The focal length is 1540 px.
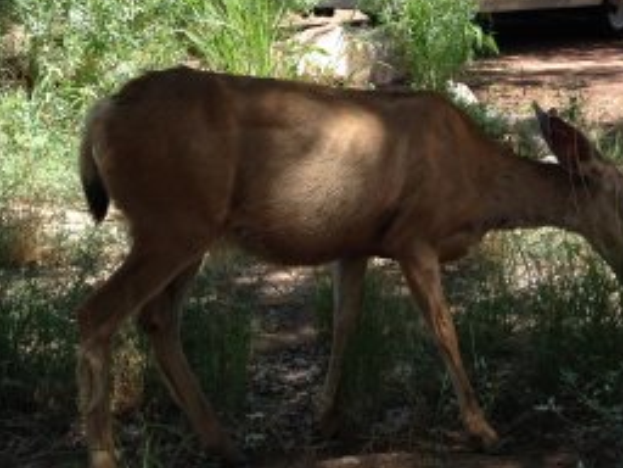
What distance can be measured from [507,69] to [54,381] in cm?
1074

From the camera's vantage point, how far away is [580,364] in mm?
5542

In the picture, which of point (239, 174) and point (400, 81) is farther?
point (400, 81)

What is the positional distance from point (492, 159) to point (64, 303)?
1.78 meters

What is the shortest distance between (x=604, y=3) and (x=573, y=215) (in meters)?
14.2

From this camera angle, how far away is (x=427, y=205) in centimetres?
553

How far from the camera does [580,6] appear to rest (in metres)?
19.0

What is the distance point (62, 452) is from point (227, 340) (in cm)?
78

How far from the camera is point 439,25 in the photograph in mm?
12366

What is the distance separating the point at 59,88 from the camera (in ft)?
36.0

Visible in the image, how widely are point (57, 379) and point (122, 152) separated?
1.09 metres

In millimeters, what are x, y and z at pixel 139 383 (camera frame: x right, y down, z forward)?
(-625, 550, 5753)

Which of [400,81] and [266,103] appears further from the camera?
[400,81]

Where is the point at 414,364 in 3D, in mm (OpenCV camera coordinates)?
(395, 497, 5864)

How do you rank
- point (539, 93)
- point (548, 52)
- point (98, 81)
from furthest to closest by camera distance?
point (548, 52) > point (539, 93) > point (98, 81)

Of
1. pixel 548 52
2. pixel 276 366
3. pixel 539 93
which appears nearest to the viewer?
pixel 276 366

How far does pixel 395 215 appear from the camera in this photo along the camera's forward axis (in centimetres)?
548

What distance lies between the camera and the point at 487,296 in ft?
20.6

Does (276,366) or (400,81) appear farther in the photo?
(400,81)

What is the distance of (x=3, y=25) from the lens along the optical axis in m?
11.4

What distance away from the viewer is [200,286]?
6.92m

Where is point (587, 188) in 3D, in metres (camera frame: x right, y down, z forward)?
(1.07, -0.17, 5.90)

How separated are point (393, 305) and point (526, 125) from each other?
269 cm
